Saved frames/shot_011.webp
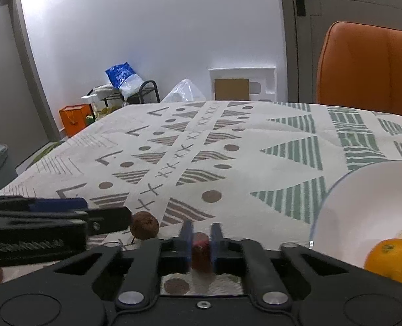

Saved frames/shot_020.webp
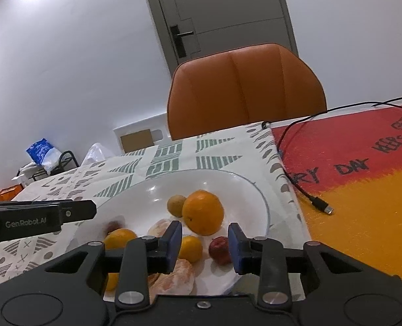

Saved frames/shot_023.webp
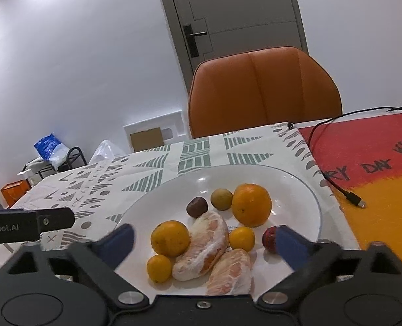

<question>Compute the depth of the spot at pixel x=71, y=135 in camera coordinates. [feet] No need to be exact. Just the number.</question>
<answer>6</answer>
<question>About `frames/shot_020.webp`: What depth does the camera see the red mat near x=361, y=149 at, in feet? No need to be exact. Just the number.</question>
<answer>1</answer>
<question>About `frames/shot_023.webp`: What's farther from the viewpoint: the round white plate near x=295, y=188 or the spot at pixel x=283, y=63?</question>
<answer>spot at pixel x=283, y=63</answer>
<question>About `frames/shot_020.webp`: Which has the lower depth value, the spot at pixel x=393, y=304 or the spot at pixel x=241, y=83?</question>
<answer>spot at pixel x=393, y=304</answer>
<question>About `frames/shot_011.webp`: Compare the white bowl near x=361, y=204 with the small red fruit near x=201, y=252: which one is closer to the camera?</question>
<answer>small red fruit</answer>
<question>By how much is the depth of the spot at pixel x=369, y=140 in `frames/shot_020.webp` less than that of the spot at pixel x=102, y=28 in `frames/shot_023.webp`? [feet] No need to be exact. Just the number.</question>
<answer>4</answer>
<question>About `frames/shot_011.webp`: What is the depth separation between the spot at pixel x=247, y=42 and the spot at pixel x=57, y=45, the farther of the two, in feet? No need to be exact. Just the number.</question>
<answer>2</answer>
